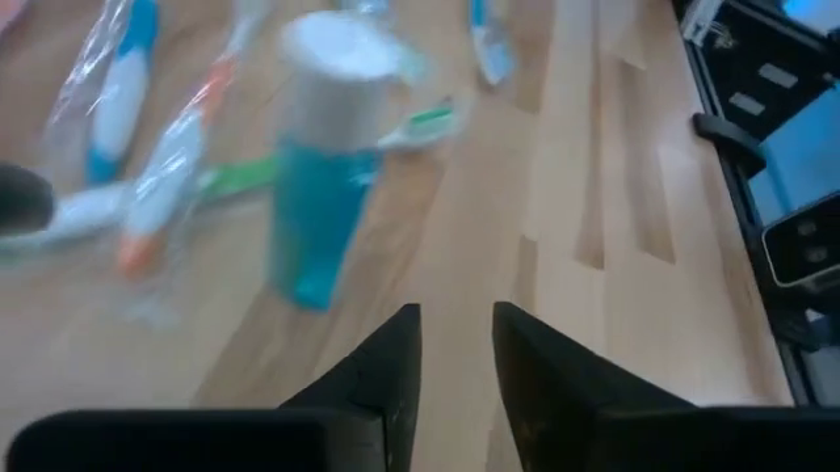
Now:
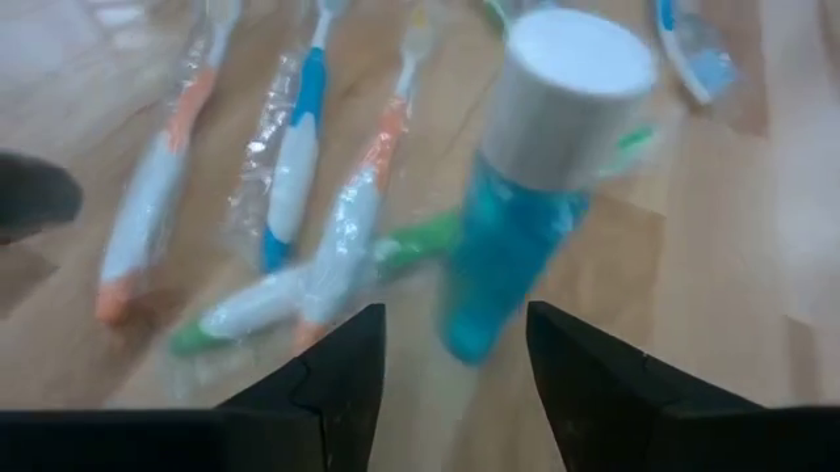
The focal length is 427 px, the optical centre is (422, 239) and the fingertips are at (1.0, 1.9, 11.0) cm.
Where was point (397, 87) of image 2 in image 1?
[229, 41]
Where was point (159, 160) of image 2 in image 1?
out of view
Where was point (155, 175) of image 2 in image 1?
out of view
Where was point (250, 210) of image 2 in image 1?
[71, 127]
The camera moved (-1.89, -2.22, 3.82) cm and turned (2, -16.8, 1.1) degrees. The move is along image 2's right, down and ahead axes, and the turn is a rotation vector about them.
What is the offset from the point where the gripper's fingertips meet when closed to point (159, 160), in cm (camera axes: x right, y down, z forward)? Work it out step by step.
Same point in image 1: out of view, so can't triangulate
Depth by eye ≈ 15.0 cm
Right of the camera ≈ -9.4 cm
Down from the camera ≈ -2.8 cm
Offset = (right, down, depth) − fingertips = (-9.4, -2.8, 15.0) − (1.0, 1.9, 11.0) = (-10.4, -4.7, 4.0) cm
Between the fingers? no
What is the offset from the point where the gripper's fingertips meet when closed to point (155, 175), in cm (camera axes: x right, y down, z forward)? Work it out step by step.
Same point in image 1: out of view, so can't triangulate
Depth by eye ≈ 14.6 cm
Right of the camera ≈ -9.3 cm
Down from the camera ≈ -2.2 cm
Offset = (right, down, depth) − fingertips = (-9.3, -2.2, 14.6) − (1.0, 1.9, 11.0) = (-10.3, -4.1, 3.6) cm
Between the fingers? no
